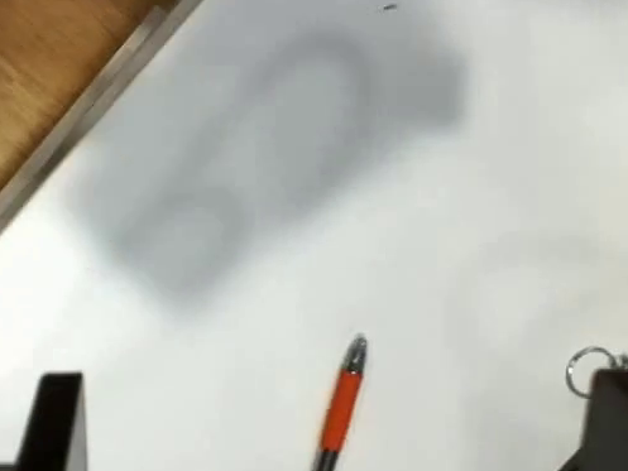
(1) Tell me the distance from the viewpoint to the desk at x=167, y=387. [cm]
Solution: 44.3
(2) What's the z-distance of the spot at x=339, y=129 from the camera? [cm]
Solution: 45.0
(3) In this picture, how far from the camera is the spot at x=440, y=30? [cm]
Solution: 45.7
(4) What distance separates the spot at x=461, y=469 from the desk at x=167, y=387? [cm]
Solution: 16.1
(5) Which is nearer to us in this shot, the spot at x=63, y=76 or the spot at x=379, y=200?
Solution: spot at x=379, y=200
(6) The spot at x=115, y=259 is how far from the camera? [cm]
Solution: 42.8
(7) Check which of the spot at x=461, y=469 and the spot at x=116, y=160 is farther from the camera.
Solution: spot at x=461, y=469
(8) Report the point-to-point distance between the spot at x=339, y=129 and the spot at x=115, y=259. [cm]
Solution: 12.2
